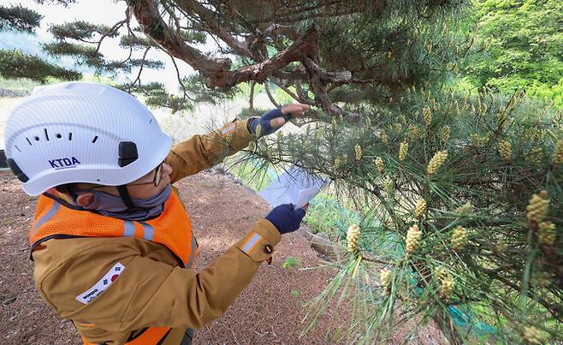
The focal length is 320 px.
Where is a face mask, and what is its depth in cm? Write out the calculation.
Location: (124, 211)
Edge pixels: (84, 206), (163, 205)
Size in the image = sqrt((163 - 84)^2 + (206 - 205)^2) = 79 px
Actual size ≈ 14.8 cm
Depth = focal length * actual size / size in the image = 320 * 14.8 / 79 = 59.9 cm
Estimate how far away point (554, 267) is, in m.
0.35
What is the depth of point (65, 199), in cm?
58.0
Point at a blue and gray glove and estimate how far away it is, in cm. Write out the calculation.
Location: (275, 118)
Edge pixels: (248, 130), (308, 105)
Size in the image = sqrt((308 - 248)^2 + (130 - 105)^2) = 65 px
Actual size ≈ 16.7 cm
Depth = focal length * actual size / size in the image = 320 * 16.7 / 65 = 82.2 cm
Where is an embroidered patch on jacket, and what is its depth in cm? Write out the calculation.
Location: (101, 284)
Edge pixels: (79, 301), (123, 265)
Size in the image = sqrt((123 - 79)^2 + (301 - 265)^2) = 57 px
Actual size ≈ 8.8 cm
Depth = focal length * actual size / size in the image = 320 * 8.8 / 57 = 49.4 cm
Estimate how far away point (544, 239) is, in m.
0.33
